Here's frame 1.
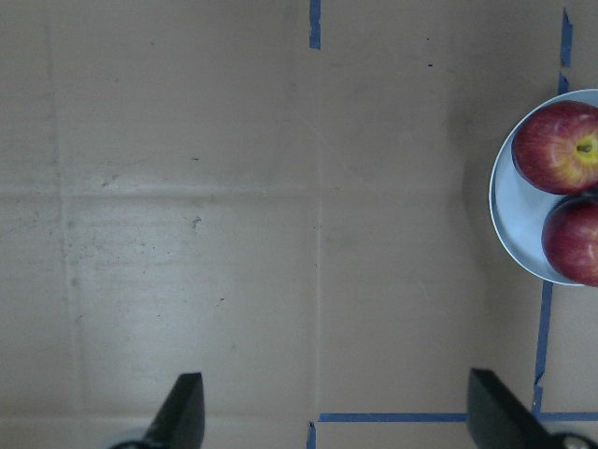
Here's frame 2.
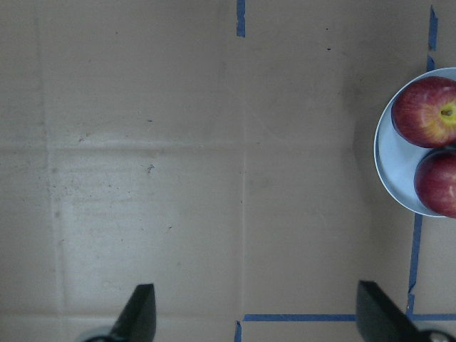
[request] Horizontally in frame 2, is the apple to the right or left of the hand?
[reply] Right
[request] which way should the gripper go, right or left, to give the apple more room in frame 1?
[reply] Left
